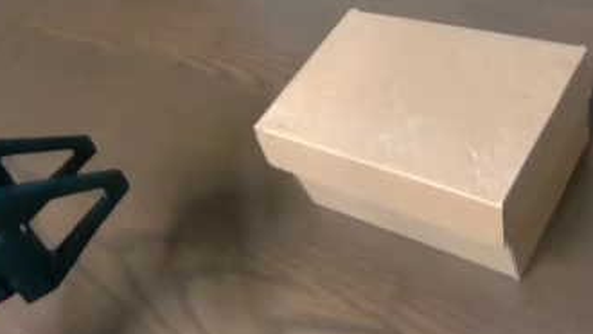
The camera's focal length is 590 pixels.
**In this photo, does the point at <60, 83> lie less than 2m from the point the shot was taken from? Return a boolean.**
True

**From the camera, how far is the point at <22, 85>?**
0.843m

**From the camera, how far is the point at <439, 200>?**
0.349m

**From the camera, how far is the point at <304, 164>?**
0.426m

**Can you tell if the point at <135, 90> is closer to the camera than the point at <541, 90>? Return a boolean.**
False

**How far are the point at <60, 83> and the point at <135, 90> from each other?**
0.141m

**Find the distance between the point at <439, 200> and the point at <304, 164>.**
0.114m

